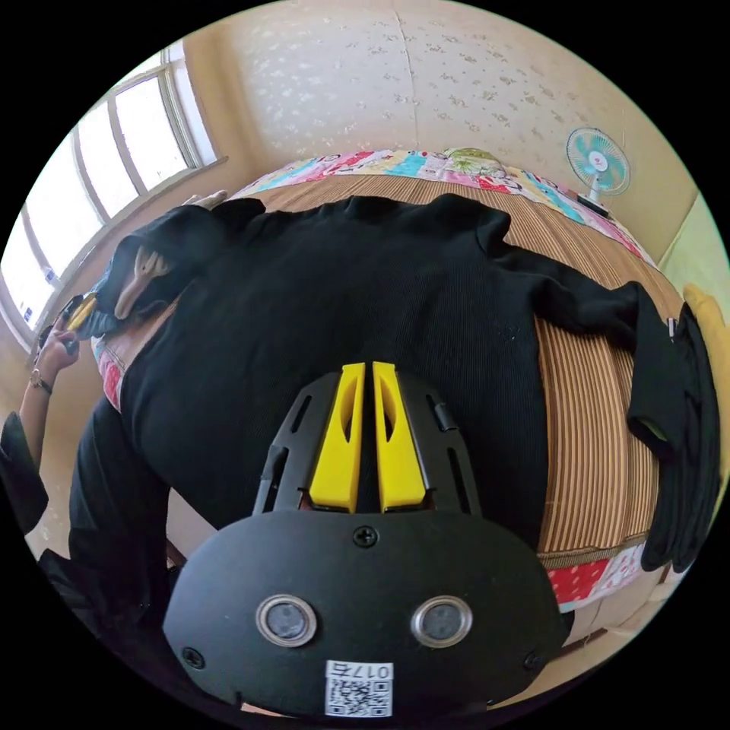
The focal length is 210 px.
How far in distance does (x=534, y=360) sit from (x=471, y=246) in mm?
192

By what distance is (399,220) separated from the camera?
31.9 centimetres

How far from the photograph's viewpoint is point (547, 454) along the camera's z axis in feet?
0.421

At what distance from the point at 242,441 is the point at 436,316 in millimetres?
219

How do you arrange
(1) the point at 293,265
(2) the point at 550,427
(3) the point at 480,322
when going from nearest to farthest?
(2) the point at 550,427
(3) the point at 480,322
(1) the point at 293,265

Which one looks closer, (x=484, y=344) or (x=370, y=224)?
(x=484, y=344)

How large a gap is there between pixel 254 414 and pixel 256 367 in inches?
1.94

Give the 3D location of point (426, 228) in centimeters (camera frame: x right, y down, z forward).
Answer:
(10.3, -23.4, 29.4)

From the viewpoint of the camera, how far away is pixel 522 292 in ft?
0.623

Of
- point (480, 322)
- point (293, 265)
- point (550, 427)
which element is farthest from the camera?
point (293, 265)

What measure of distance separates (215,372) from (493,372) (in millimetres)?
278

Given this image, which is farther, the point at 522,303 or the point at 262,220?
the point at 262,220

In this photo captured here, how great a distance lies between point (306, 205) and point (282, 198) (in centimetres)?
22.4

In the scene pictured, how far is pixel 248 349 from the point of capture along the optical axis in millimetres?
209

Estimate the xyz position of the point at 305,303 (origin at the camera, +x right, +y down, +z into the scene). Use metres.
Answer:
(-0.069, -0.080, 0.236)

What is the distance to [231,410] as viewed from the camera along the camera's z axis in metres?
0.176

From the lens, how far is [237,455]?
0.507ft

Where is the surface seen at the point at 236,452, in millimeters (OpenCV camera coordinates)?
(-110, 69, 156)

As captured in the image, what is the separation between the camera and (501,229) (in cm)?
24.6

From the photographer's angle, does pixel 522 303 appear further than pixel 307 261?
No

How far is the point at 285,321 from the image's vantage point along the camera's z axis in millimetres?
224

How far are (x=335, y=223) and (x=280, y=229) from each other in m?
0.121

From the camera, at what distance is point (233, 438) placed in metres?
0.162
